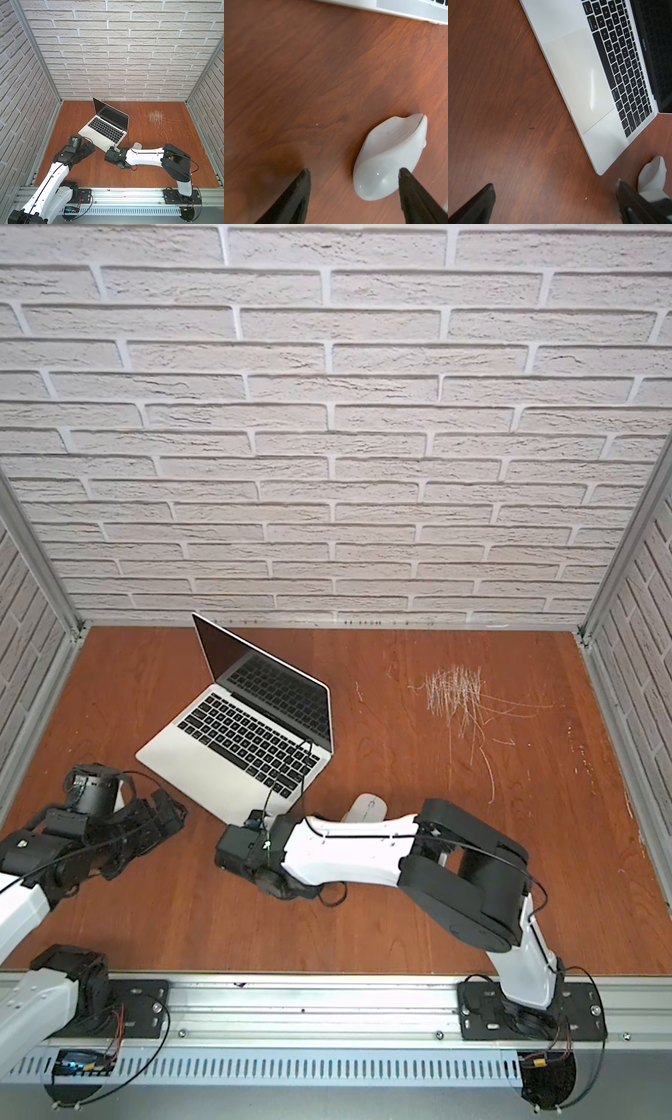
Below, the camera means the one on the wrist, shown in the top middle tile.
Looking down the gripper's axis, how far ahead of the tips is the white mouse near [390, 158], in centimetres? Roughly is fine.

2 cm

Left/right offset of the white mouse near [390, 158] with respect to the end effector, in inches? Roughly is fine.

right: 1 in

